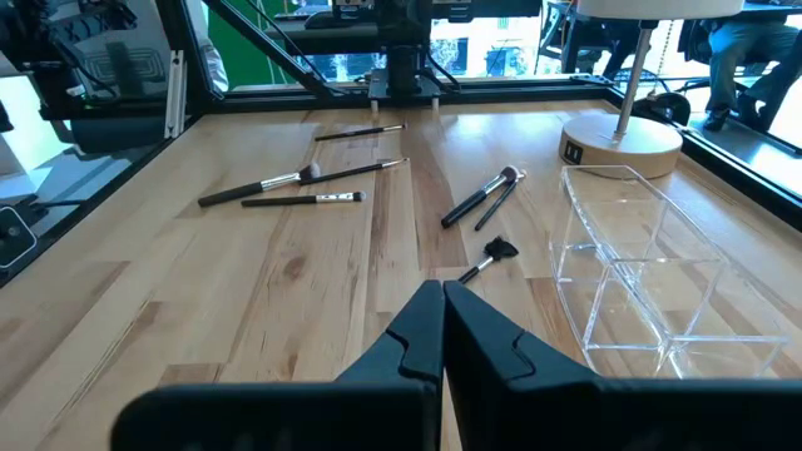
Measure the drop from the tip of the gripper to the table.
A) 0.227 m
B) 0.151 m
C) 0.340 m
B
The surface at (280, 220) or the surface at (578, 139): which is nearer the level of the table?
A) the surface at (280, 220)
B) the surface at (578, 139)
A
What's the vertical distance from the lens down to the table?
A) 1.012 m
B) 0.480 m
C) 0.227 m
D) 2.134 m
C
